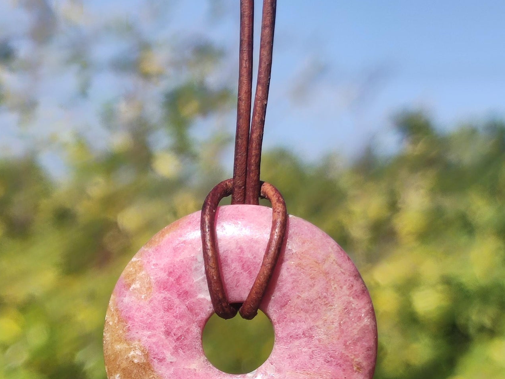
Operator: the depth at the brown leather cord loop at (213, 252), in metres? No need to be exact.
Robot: About 0.13 metres.
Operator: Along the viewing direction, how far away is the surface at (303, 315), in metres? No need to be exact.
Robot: Somewhere near 0.13 metres.
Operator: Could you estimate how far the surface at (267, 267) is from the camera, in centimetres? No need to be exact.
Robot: Roughly 13 centimetres from the viewpoint.
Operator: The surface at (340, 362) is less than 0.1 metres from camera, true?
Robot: no
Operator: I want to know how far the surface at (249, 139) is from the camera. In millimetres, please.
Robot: That's 135 millimetres.
